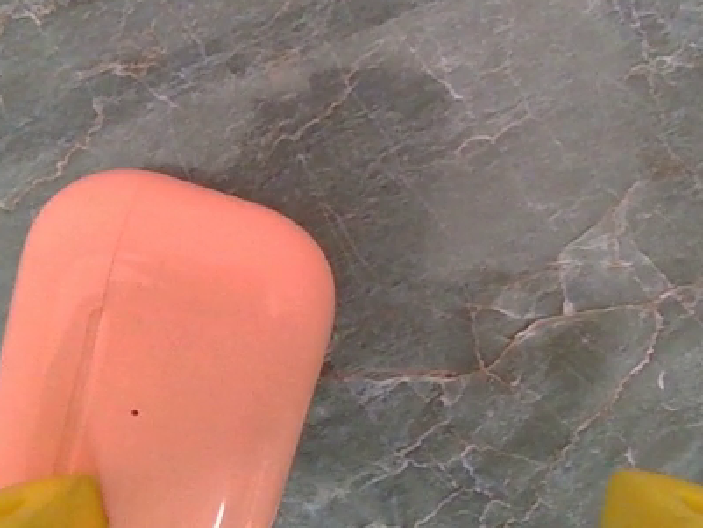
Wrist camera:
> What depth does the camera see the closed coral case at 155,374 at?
approximately 3.6 in
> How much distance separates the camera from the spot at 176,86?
approximately 4.1 in
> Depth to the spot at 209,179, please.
approximately 4.2 in
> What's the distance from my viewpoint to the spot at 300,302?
approximately 3.8 in
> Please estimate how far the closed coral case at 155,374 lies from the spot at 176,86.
approximately 1.7 in
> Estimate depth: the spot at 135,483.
approximately 3.8 in
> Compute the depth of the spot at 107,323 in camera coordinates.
approximately 3.6 in
